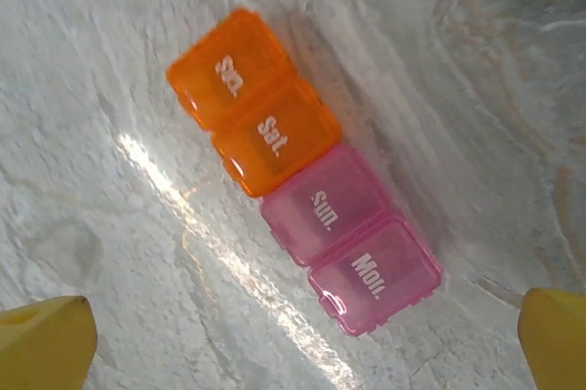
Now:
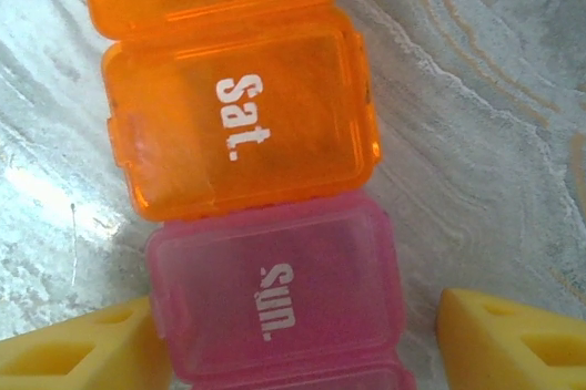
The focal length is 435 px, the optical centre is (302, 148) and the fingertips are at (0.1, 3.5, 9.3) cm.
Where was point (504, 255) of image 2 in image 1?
[504, 228]
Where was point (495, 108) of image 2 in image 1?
[517, 140]
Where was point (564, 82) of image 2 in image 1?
[561, 135]
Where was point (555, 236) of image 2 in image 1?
[538, 225]
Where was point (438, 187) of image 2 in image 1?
[473, 178]
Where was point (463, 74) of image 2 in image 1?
[501, 117]
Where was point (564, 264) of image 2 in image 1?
[541, 243]
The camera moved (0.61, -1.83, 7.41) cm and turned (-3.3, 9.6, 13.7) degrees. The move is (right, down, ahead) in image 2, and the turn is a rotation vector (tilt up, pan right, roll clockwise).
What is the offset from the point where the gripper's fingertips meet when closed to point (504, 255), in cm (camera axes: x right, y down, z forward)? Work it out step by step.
Same point in image 1: (504, 228)
Lens distortion: small
With the camera's turn undone = (504, 228) rotated by (3.3, -9.6, -13.7) degrees = (430, 160)
Parallax in y = 160 - 255 = -95 px
Pixels from centre = 160 - 148 = 12 px
Depth = (focal length * move down - pixels from centre * move ahead) / parallax = (435 * (-1.83) - 12 * 7.41) / (-95) = (-796.05 - 88.92) / (-95) = -884.97 / (-95) = 9.3 cm
Right of the camera = (x - centre x) * depth / focal length = (504 - 302) * 9.3 / 435 = 4.3 cm
Down from the camera = (y - centre y) * depth / focal length = (255 - 148) * 9.3 / 435 = 2.3 cm
From the fingertips = (right, down, depth) - fingertips = (4.3, 2.3, 9.3) - (0.1, 3.5, 9.3) = (4.2, -1.2, 0.0) cm
Is that point where the fingertips would close? maybe
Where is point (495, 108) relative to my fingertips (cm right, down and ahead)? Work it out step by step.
Same point in image 1: (517, 140)
Lens distortion: small
With the camera's turn undone = (517, 140) rotated by (3.3, -9.6, -13.7) degrees = (424, 77)
Parallax in x = 424 - 495 = -71 px
Pixels from centre = 424 - 302 = 122 px
Depth = (focal length * move right - pixels from centre * move ahead) / parallax = (435 * 0.61 - 122 * 7.41) / (-71) = (265.35 - 904.02) / (-71) = -638.67 / (-71) = 9.0 cm
Right of the camera = (x - centre x) * depth / focal length = (495 - 302) * 9.0 / 435 = 4.0 cm
Down from the camera = (y - centre y) * depth / focal length = (108 - 148) * 9.0 / 435 = -0.8 cm
From the fingertips = (right, down, depth) - fingertips = (4.0, -0.8, 9.0) - (0.1, 3.5, 9.3) = (3.9, -4.3, -0.3) cm
Is that point where the fingertips would close? no
